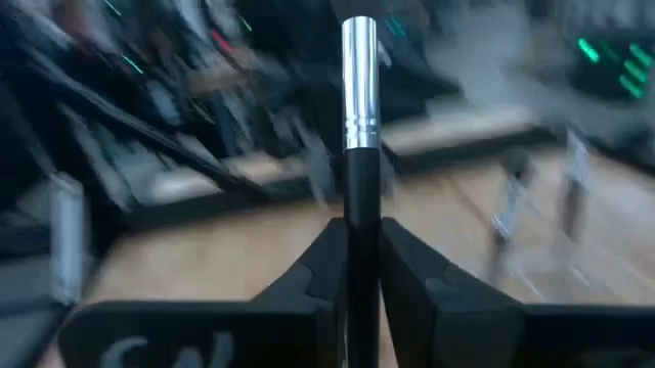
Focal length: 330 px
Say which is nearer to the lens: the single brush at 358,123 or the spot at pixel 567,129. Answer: the single brush at 358,123
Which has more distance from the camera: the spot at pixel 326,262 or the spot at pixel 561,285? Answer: the spot at pixel 561,285
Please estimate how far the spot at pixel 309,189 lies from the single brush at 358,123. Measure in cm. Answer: 40.5 cm
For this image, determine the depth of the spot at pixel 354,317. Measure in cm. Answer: 9.4 cm
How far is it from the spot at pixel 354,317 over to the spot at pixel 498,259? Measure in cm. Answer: 31.0 cm
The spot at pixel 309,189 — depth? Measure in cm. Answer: 50.3 cm
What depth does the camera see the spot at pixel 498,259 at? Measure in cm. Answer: 34.8 cm
